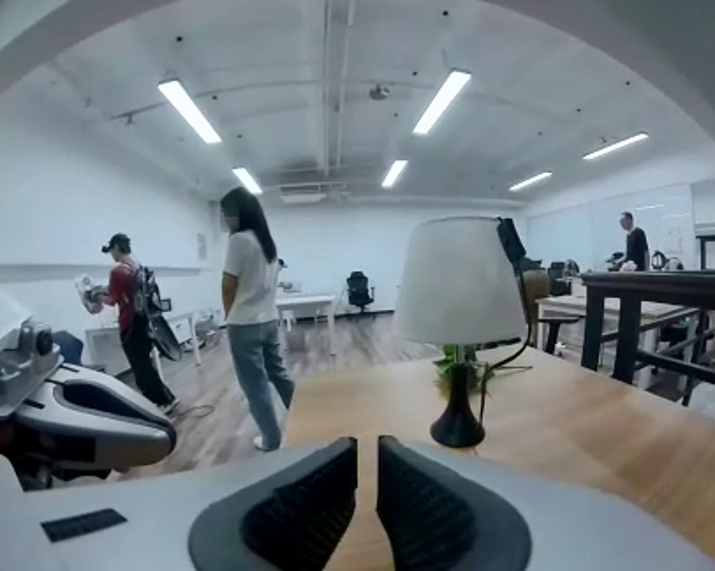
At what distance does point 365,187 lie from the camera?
245.78 inches

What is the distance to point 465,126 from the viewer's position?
439.0cm

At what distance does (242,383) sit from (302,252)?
195.08 inches

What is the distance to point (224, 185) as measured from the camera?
594.4cm

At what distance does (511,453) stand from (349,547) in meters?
0.300

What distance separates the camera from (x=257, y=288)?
1456 mm

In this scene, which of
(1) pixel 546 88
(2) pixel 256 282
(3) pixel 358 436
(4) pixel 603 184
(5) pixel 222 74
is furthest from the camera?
(4) pixel 603 184

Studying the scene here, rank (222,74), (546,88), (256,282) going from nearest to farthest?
(256,282), (222,74), (546,88)

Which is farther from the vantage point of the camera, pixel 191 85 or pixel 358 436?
pixel 191 85

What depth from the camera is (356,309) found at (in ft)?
20.964

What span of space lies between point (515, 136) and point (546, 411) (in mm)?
6080

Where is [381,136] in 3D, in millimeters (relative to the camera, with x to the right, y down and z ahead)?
(442, -2871, 4799)

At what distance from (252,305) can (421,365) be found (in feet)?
3.394

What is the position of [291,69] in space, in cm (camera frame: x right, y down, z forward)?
(-80.8, -263.0, 274.6)

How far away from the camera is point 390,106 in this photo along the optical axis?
12.730ft

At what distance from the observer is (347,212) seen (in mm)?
6281

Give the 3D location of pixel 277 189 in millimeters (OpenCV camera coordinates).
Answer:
(-1869, -2255, 5978)

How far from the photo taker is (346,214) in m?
6.280

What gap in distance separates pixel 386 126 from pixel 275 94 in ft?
6.735

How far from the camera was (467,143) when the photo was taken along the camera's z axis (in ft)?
16.639

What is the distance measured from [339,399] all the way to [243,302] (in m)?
1.013

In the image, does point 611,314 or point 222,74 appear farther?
point 222,74

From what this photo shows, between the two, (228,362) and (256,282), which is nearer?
(256,282)
